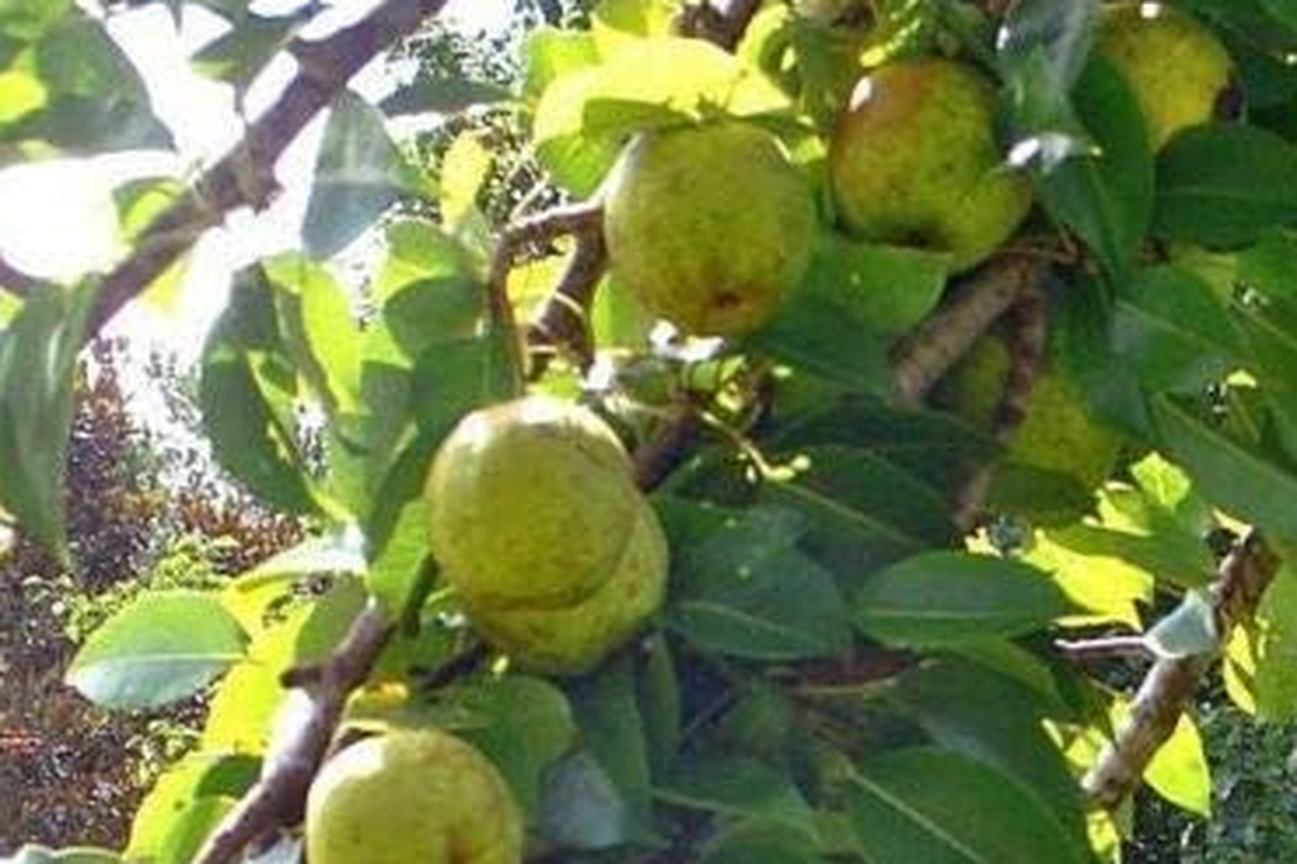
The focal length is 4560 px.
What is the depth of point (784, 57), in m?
1.465
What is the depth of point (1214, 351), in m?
1.391
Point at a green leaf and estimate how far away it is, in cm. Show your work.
Position in the image: (33, 411)
Edge pixels: (29, 533), (47, 285)
Span in pixels = sqrt((47 - 29)^2 + (533 - 285)^2) = 249 px
True span: about 7.2 cm
Depth = focal length * true span / span in pixels = 4560 * 7.2 / 249 = 131.9 cm
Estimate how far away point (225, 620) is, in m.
1.453
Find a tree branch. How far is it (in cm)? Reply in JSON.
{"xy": [372, 36], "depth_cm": 133.7}
